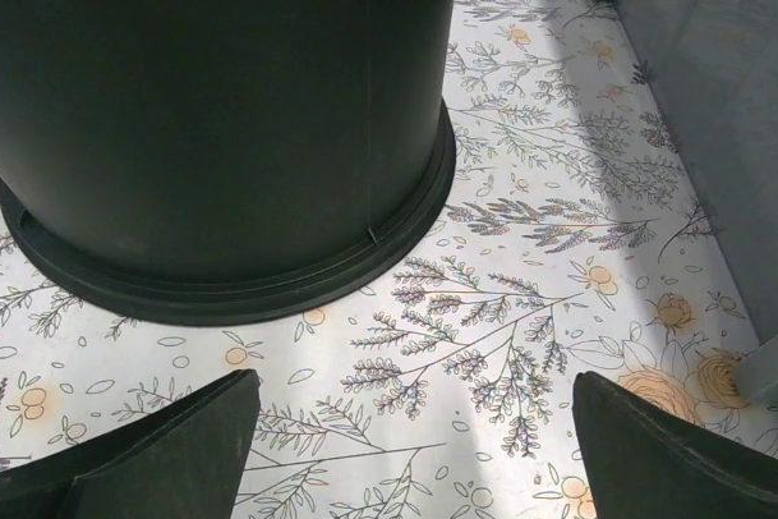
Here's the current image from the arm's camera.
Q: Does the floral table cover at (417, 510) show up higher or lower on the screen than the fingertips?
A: Lower.
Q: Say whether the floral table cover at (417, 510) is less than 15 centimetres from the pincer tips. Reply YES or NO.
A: YES.
